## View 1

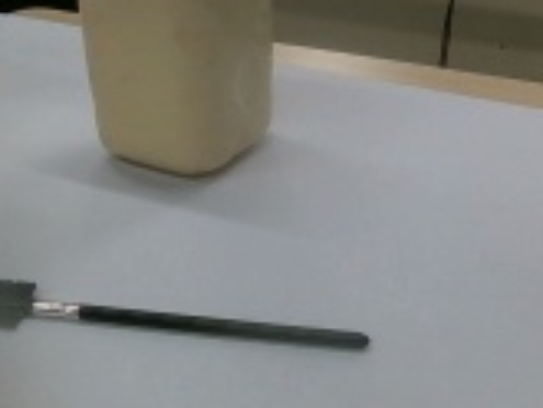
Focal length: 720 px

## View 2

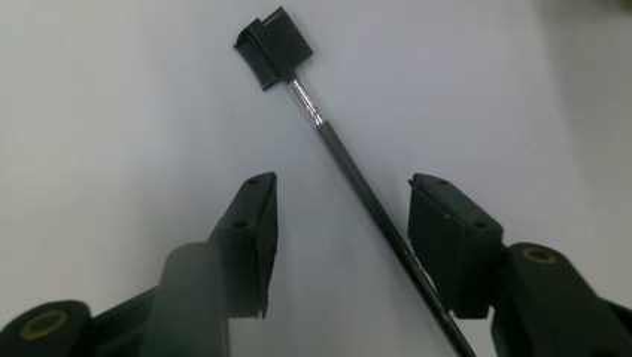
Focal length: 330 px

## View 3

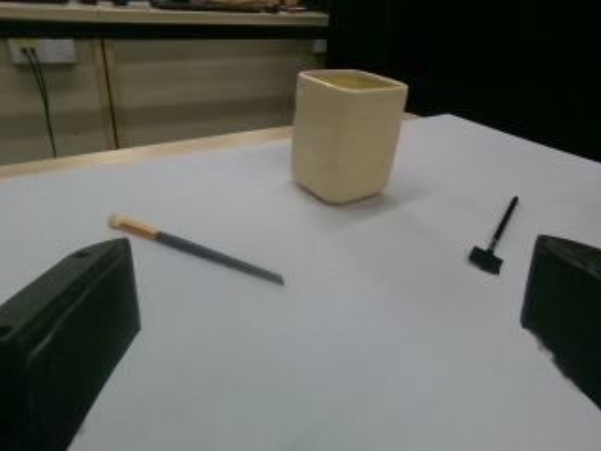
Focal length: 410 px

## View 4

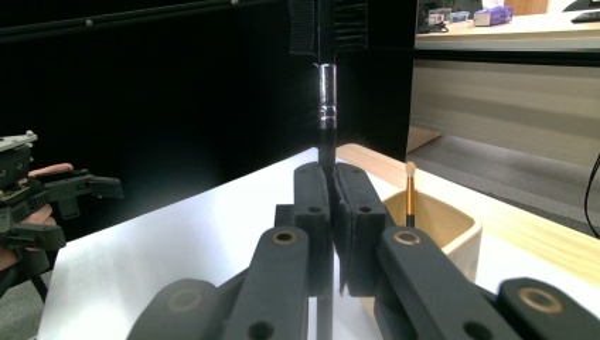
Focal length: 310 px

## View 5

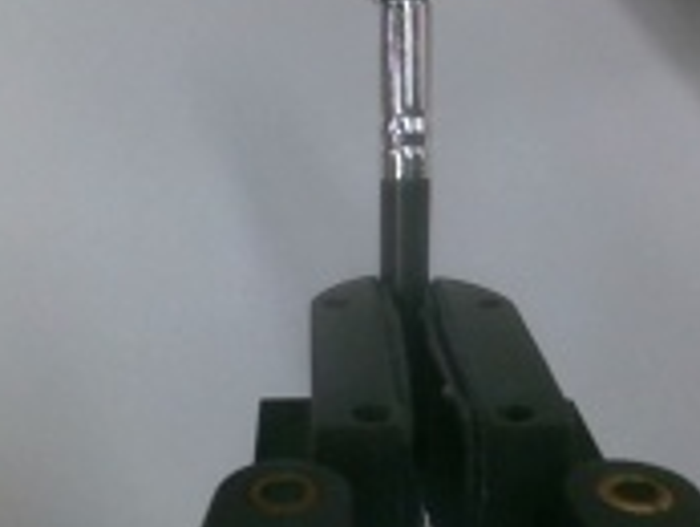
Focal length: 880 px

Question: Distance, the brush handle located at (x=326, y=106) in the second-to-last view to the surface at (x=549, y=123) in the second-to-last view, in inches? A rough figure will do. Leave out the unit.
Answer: 59

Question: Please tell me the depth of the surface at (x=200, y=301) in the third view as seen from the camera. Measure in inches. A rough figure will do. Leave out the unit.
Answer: 10

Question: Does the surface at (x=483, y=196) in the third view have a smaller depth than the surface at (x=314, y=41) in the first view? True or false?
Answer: true

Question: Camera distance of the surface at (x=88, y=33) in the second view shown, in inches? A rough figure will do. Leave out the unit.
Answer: 5

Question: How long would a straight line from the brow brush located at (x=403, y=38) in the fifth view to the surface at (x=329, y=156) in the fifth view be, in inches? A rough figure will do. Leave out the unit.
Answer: 4

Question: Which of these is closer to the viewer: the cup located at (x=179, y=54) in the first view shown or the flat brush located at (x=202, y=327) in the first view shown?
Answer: flat brush

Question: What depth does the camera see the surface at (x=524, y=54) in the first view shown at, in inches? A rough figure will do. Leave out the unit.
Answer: 61

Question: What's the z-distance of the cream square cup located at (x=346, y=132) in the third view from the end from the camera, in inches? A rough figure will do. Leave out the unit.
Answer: 14

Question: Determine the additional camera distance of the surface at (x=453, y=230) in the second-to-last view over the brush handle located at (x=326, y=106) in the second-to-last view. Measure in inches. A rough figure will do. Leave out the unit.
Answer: 7

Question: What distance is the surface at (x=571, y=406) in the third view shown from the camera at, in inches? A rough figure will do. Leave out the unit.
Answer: 9

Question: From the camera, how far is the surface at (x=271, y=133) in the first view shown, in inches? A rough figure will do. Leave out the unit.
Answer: 17

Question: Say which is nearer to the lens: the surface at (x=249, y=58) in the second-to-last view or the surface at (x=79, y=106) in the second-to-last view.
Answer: surface at (x=79, y=106) in the second-to-last view

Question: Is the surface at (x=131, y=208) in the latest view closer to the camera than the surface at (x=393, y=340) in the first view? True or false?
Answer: true

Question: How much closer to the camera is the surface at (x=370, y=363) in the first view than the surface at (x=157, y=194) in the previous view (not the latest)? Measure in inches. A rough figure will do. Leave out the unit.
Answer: 38

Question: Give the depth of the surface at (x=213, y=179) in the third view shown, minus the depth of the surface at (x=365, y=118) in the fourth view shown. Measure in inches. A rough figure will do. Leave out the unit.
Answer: -40

